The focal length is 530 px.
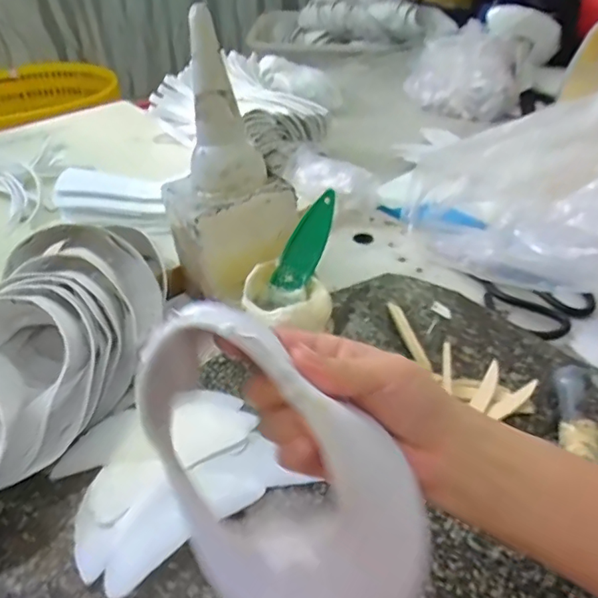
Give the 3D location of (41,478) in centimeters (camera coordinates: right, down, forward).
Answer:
(-18.4, 12.9, 38.1)

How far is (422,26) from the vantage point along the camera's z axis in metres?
1.725

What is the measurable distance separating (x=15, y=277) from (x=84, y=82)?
5.728 ft

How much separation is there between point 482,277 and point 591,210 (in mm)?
124

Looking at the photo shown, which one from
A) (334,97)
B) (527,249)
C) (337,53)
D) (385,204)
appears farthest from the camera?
(337,53)

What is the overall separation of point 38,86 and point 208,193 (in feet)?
6.093

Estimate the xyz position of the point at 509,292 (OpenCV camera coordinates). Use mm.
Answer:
(218, -7, 550)

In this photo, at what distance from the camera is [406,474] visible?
241 millimetres

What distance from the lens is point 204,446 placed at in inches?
15.12

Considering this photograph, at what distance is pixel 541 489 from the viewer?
255 millimetres

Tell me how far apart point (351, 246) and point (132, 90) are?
187.4 cm

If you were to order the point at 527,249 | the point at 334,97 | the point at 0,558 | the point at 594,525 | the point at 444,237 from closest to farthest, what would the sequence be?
the point at 594,525, the point at 0,558, the point at 527,249, the point at 444,237, the point at 334,97

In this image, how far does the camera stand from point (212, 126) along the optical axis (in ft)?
1.518

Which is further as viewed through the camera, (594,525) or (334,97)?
(334,97)

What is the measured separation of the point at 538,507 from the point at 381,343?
246 mm

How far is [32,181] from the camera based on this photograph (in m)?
0.709

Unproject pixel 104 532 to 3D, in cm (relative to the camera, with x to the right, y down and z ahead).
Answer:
(-12.7, 15.3, 34.9)

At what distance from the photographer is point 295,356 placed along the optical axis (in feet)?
0.766

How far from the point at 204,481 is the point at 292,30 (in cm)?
182.4

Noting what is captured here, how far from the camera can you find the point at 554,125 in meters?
0.588

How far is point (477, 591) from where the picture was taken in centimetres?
32.4

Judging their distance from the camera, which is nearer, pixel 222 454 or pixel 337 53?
pixel 222 454

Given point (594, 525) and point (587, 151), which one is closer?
point (594, 525)
